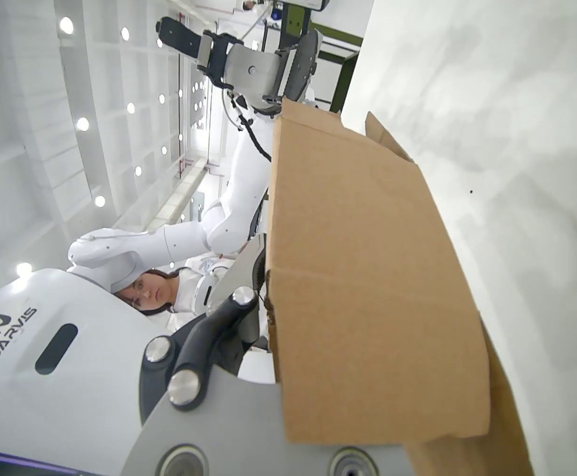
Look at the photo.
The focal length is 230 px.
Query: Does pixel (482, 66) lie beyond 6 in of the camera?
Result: Yep.
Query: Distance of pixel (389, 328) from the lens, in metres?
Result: Close to 0.06 m.
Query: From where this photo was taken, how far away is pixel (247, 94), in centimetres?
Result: Roughly 23 cm from the viewpoint.
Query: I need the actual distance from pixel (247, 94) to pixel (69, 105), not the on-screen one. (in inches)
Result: I'd say 215 in.
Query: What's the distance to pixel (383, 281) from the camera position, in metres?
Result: That's 0.07 m.
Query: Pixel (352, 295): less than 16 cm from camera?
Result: Yep.
